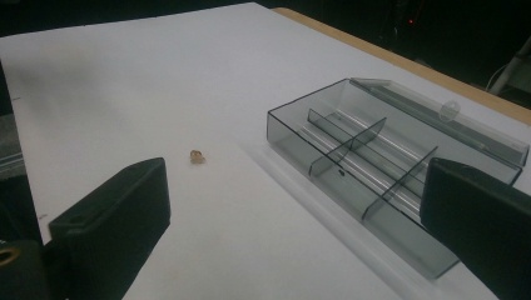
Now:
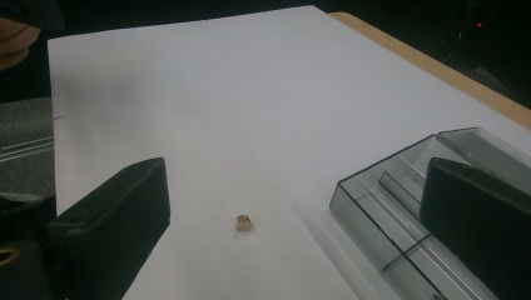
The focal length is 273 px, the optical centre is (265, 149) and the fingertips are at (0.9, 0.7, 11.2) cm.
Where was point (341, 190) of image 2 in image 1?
[272, 118]
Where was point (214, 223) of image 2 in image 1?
[171, 160]
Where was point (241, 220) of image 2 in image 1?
[193, 154]
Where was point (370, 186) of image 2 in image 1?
[301, 124]
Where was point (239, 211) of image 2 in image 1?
[192, 150]
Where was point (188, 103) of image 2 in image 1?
[142, 80]
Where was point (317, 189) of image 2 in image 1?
[258, 131]
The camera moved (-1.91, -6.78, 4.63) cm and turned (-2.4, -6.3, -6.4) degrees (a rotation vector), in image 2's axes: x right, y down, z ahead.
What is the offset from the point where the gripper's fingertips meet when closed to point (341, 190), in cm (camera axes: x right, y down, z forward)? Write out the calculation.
Match in image 1: (272, 118)
Lens distortion: small
Without the rotation = (272, 118) rotated by (2.4, 6.3, 6.4) degrees = (306, 109)
Shift in y = 109 - 190 = -81 px
Pixels from centre = 109 - 149 = -40 px
Depth = (focal length · move down - pixels from centre · move ahead) / shift = (273 · (-6.78) - (-40) · 4.63) / (-81) = (-1850.94 - (-185.2)) / (-81) = -1665.74 / (-81) = 20.6 cm
Right of the camera = (x - centre x) · depth / focal length = (341 - 265) · 20.6 / 273 = 5.7 cm
Down from the camera = (y - centre y) · depth / focal length = (190 - 149) · 20.6 / 273 = 3.1 cm
Offset = (right, down, depth) - fingertips = (5.7, 3.1, 20.6) - (0.9, 0.7, 11.2) = (4.8, 2.4, 9.4) cm
If I closed now, would that point be between the fingertips? no
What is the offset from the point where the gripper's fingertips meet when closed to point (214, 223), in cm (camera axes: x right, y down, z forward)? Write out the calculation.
Match in image 1: (171, 160)
Lens distortion: small
Without the rotation = (171, 160) rotated by (2.4, 6.3, 6.4) degrees = (203, 140)
Shift in y = 140 - 223 = -83 px
Pixels from centre = 140 - 149 = -9 px
Depth = (focal length · move down - pixels from centre · move ahead) / shift = (273 · (-6.78) - (-9) · 4.63) / (-83) = (-1850.94 - (-41.67)) / (-83) = -1809.27 / (-83) = 21.8 cm
Right of the camera = (x - centre x) · depth / focal length = (214 - 265) · 21.8 / 273 = -4.1 cm
Down from the camera = (y - centre y) · depth / focal length = (223 - 149) · 21.8 / 273 = 5.9 cm
Offset = (right, down, depth) - fingertips = (-4.1, 5.9, 21.8) - (0.9, 0.7, 11.2) = (-5.0, 5.2, 10.6) cm
If I closed now, would that point be between the fingertips? no
